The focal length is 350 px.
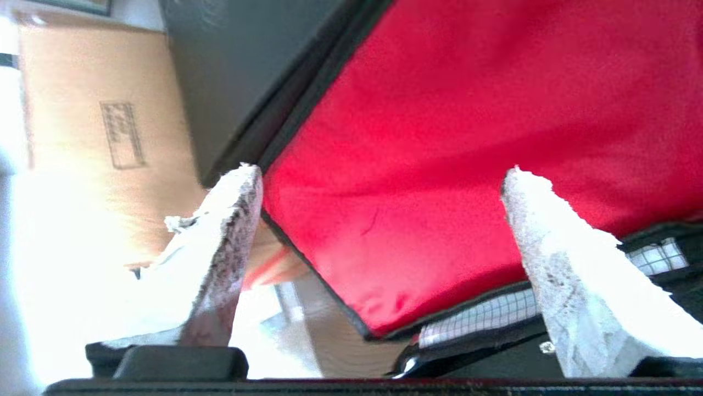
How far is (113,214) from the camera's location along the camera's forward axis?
28.1 centimetres

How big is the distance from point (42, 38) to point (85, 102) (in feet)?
0.215

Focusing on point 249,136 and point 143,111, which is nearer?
point 249,136

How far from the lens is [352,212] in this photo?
0.282 metres

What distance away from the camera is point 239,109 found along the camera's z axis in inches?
9.55

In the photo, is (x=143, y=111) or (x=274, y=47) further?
(x=143, y=111)

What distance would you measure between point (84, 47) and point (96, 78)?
3.4cm

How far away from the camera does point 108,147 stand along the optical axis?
299 mm

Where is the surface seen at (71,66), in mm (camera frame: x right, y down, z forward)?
(-246, -118, 306)

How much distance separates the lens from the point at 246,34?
8.76 inches

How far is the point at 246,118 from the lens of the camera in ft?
0.794

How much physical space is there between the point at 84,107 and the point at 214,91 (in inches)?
5.00

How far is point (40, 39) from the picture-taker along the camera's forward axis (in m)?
0.300

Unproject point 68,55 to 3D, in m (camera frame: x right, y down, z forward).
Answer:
(-0.250, -0.128, 0.308)

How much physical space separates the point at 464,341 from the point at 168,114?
0.323m

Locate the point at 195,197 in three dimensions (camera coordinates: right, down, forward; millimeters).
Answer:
(-143, -3, 318)

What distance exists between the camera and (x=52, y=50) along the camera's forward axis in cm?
30.3

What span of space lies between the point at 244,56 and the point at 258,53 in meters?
0.017

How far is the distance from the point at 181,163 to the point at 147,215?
0.183 feet

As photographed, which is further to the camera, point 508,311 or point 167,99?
point 167,99

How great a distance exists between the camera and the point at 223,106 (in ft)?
0.860
